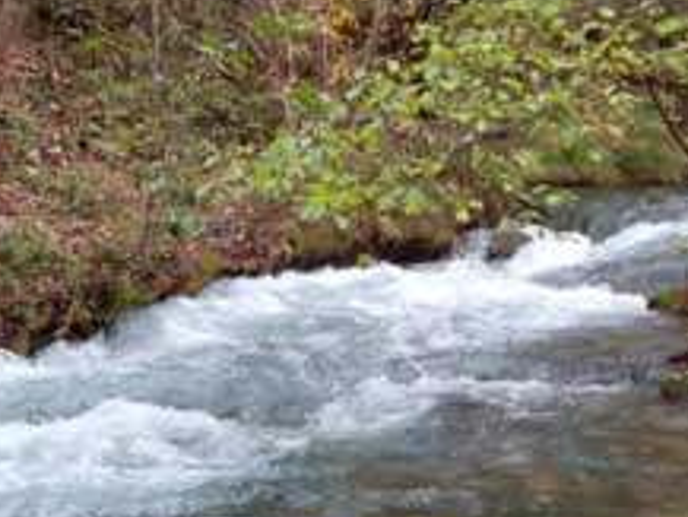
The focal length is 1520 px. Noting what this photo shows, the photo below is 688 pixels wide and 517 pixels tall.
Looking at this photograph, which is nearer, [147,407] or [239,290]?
[147,407]

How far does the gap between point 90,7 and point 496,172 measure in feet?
38.6

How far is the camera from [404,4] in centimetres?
1867

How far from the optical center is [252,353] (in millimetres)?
12176

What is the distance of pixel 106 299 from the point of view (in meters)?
12.8

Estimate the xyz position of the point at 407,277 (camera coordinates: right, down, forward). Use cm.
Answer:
(64, 19, 1574)

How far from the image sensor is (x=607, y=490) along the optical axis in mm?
8468

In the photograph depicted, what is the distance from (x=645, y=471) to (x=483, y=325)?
4.81 meters

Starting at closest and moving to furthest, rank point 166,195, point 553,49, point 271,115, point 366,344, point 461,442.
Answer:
point 553,49, point 461,442, point 366,344, point 166,195, point 271,115

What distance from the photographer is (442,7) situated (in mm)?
19902

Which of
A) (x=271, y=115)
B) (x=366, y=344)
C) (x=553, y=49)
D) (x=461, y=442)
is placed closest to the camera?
(x=553, y=49)

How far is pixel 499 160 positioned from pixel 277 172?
1299 millimetres

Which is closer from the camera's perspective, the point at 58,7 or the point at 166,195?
the point at 166,195

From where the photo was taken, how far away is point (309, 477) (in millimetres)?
8902

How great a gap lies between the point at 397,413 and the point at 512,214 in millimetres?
6857

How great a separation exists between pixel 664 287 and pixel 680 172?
6.31m

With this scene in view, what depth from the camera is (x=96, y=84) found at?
1781 cm

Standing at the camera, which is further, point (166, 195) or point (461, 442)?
point (166, 195)

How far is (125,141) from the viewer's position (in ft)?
54.3

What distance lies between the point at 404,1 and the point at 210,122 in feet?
9.39

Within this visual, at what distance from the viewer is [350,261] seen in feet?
53.8

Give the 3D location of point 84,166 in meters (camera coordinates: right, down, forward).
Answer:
(-2.65, -0.94, 15.36)

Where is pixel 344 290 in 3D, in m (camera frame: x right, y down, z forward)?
(-0.01, 0.31, 15.01)
